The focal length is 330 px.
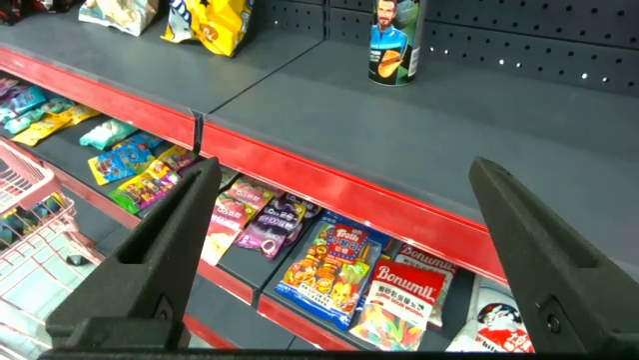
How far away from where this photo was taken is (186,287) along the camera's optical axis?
0.308 ft

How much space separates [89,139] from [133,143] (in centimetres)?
15.9

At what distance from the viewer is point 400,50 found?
1.302 feet

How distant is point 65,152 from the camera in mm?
1041

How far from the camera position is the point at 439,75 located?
0.459 meters

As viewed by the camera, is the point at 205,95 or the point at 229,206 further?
the point at 229,206

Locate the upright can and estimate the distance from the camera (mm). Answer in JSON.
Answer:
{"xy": [396, 40], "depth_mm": 389}

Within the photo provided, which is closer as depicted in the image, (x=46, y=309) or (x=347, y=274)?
(x=347, y=274)

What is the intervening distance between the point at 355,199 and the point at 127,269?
24.4cm

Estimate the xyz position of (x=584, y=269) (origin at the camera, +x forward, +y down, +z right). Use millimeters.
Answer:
(76, 21, 61)

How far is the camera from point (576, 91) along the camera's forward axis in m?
0.423

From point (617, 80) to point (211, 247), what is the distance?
0.754m

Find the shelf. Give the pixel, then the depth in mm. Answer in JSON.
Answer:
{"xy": [329, 130], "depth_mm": 354}

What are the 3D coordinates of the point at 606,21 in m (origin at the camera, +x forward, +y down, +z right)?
(0.387, -0.186, 0.335)

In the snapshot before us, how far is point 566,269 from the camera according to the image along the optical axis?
0.076 meters

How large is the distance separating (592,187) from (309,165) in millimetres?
254

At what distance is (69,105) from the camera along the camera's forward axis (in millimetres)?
1198

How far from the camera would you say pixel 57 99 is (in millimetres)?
1221

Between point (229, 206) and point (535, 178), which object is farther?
point (229, 206)
